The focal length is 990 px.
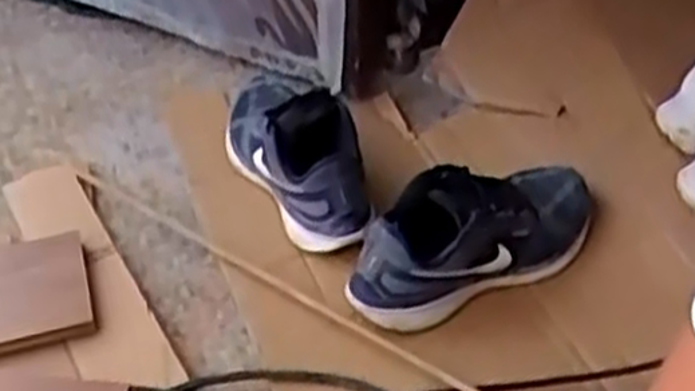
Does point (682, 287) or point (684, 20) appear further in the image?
point (684, 20)

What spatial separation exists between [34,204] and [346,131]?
0.347 meters

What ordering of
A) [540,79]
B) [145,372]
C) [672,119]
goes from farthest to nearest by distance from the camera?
[540,79] → [672,119] → [145,372]

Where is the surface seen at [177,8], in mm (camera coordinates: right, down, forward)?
(-207, -227, 1195)

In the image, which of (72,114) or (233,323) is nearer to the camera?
(233,323)

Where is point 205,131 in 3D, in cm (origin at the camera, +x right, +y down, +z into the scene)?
(-16.2, -7.2, 112.3)

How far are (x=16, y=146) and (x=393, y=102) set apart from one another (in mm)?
436

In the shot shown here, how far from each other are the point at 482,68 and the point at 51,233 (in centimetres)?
49.8

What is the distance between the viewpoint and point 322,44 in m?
1.108

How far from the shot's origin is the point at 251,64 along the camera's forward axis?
1210 mm

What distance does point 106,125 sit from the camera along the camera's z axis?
1.137 m

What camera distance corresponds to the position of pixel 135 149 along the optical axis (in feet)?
3.618

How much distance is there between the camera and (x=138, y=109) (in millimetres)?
1156

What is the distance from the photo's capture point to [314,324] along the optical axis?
91.0cm

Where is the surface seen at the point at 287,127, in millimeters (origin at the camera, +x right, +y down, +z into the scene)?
(-60, -67, 985)

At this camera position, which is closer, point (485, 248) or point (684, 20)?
point (485, 248)

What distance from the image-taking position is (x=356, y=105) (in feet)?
3.772

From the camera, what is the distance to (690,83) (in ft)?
3.173

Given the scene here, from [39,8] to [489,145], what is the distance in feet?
2.158

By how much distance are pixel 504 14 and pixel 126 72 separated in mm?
464

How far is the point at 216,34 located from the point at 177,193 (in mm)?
267

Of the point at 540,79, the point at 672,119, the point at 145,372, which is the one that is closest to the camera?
the point at 145,372

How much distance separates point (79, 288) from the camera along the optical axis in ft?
3.019
